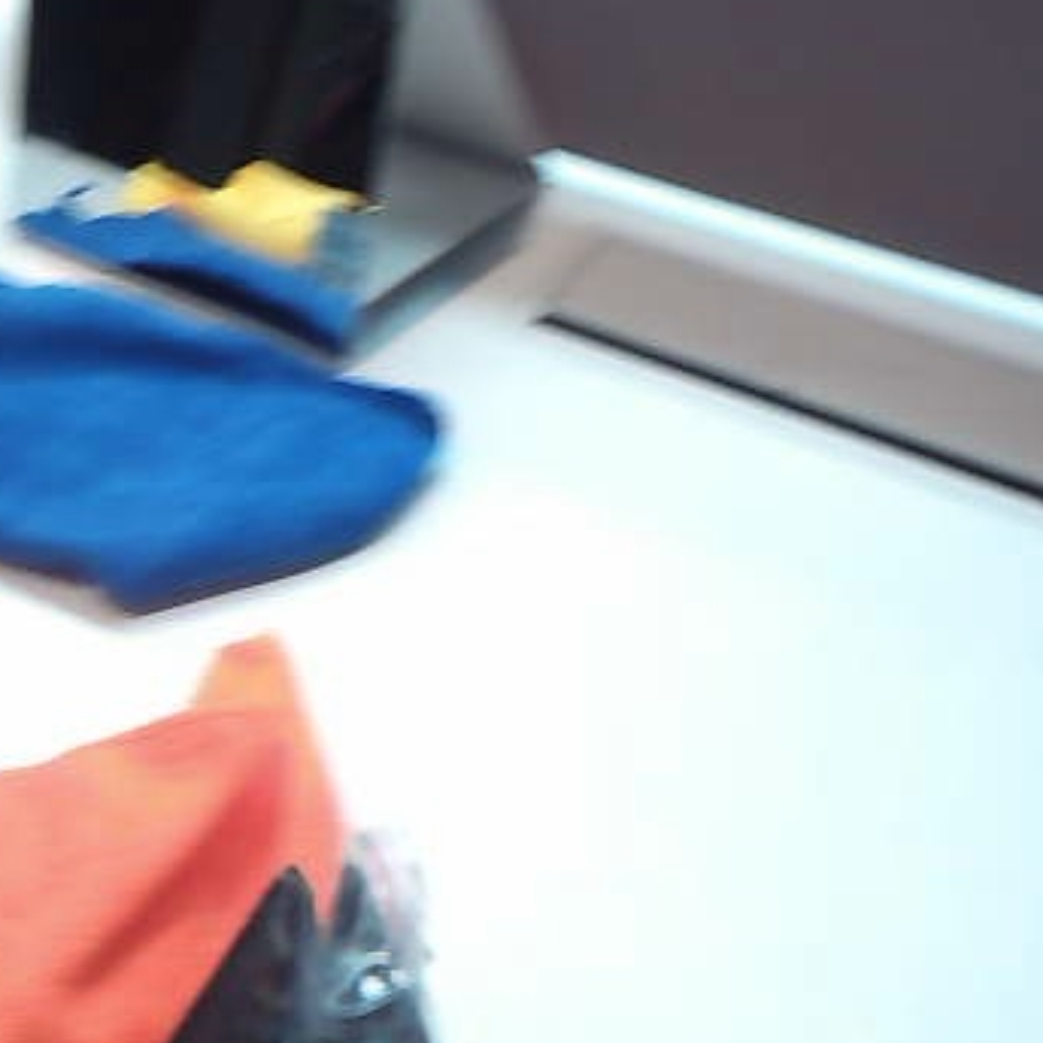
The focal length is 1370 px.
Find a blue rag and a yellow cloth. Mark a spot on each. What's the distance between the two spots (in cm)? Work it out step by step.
Blue rag: pixel (140, 450), depth ≈ 55.6 cm
Yellow cloth: pixel (268, 207), depth ≈ 62.7 cm
Gap in the image plane ≈ 11.4 cm
Depth gap = 62.7 - 55.6 = 7.1 cm
Straight-line distance = √(gap in the image plane² + depth gap²) = √(11.4² + 7.1²) = 13.4 cm
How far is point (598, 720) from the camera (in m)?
0.472
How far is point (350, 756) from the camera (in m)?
0.452
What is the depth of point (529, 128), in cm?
71.9
